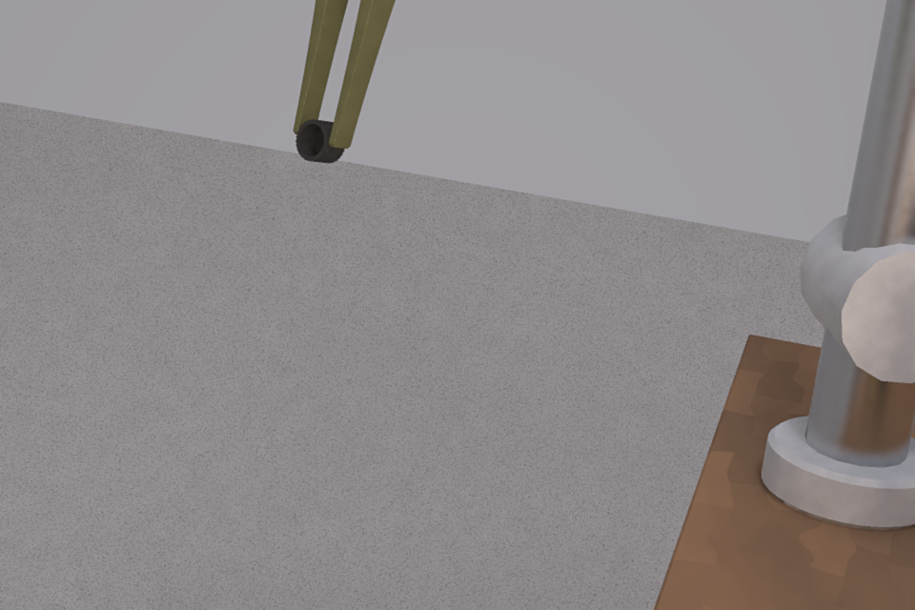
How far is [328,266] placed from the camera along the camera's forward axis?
4.379 m

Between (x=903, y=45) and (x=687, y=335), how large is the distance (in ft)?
10.329

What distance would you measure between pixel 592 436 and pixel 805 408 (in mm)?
2178

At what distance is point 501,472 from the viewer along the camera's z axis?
3259 millimetres

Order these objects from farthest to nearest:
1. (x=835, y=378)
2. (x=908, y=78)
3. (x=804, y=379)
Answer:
(x=804, y=379), (x=835, y=378), (x=908, y=78)

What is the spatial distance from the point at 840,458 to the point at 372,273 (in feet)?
10.769

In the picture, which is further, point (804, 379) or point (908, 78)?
point (804, 379)

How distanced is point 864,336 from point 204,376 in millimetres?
2604

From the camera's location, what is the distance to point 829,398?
44.12 inches

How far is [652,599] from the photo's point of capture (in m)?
2.829

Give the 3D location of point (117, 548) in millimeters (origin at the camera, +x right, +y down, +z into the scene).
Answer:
(-552, 395, 2793)

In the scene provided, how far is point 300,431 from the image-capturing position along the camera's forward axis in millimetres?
3339

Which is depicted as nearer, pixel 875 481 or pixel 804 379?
pixel 875 481

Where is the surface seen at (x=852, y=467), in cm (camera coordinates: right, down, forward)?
(25.6, 10.5, 111.6)

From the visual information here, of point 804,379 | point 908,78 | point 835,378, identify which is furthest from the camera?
point 804,379

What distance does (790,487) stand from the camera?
1.124 metres

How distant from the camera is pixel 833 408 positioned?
112.0 cm

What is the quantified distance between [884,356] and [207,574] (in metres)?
1.835

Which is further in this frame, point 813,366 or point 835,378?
point 813,366

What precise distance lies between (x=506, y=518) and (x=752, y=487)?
192.9cm

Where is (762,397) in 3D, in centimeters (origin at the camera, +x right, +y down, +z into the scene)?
(23.5, 7.2, 132.5)

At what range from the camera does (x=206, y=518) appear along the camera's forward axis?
2934mm

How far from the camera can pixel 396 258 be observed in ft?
14.793
